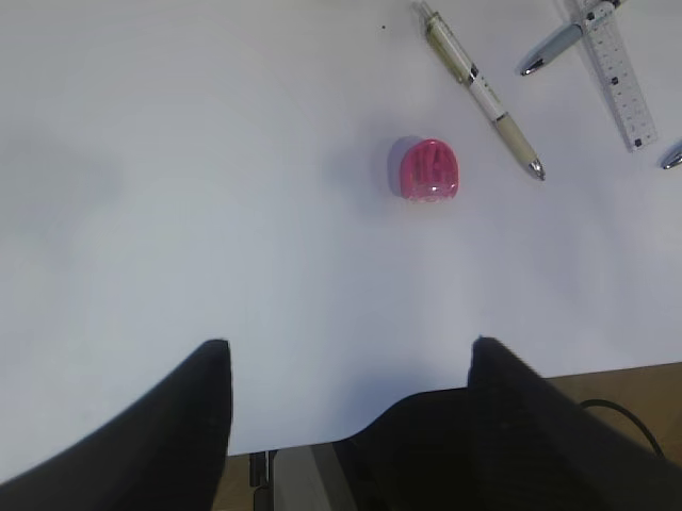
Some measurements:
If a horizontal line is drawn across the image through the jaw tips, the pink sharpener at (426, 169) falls above it.
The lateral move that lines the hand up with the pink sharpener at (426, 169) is 5.2 cm right.
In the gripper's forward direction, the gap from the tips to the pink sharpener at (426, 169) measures 23.9 cm.
